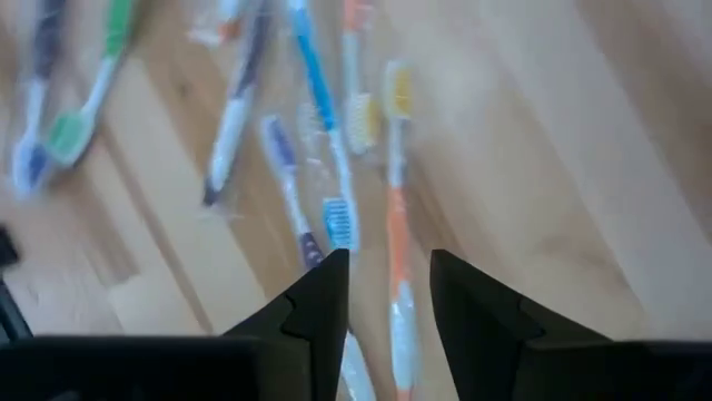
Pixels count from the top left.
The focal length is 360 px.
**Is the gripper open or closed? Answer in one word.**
open

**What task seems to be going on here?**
picking up wrapped toothbrushes

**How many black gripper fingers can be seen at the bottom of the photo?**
two

**If I'm looking through this camera, how far away is the surface at (x=384, y=216)? Report lengths in inches.**
That's 7.7 inches.

**Could you estimate how far the orange brush at (x=395, y=212) is from the camera? Report lengths in inches.**
Around 7.7 inches.

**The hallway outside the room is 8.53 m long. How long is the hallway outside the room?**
8.53 m

